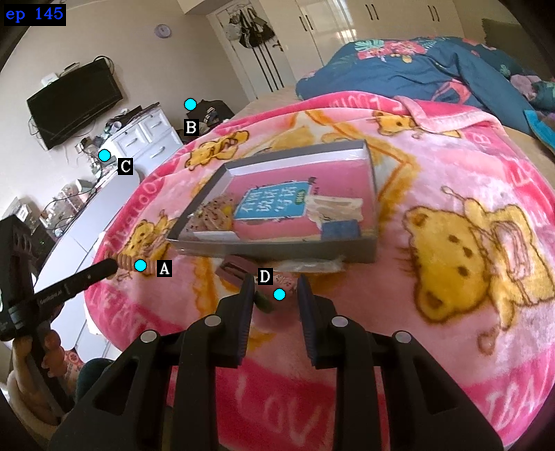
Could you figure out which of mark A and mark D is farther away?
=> mark A
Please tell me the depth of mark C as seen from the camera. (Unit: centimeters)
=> roughly 107.1 centimetres
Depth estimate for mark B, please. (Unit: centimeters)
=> roughly 201.1 centimetres
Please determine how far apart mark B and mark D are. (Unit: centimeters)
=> roughly 258.6 centimetres
